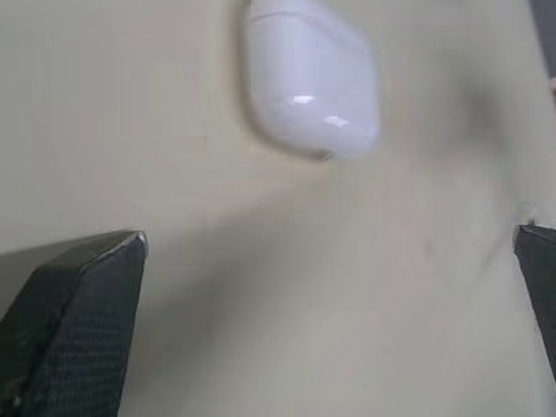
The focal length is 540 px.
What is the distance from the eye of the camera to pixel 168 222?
106 mm

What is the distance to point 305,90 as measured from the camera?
0.403ft

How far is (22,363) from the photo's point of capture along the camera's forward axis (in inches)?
2.38

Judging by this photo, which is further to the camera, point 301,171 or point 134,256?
point 301,171

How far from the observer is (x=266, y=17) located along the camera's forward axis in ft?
0.42

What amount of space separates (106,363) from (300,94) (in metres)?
0.07

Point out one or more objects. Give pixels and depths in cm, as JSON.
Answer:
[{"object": "case", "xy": [312, 74], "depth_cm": 12.6}]

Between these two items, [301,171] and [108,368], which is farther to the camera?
[301,171]

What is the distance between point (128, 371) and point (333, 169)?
3.50 inches

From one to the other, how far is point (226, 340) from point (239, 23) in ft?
0.26

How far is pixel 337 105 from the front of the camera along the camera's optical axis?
131mm

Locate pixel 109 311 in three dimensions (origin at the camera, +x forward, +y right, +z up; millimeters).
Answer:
(80, -25, -15)

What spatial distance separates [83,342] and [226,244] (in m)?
0.05

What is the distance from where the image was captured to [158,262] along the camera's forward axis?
102mm

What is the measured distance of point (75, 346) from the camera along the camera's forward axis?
0.07 metres

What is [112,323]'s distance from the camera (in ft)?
0.26

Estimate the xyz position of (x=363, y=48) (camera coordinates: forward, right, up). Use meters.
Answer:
(0.152, 0.024, 0.046)

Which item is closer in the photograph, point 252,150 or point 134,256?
point 134,256
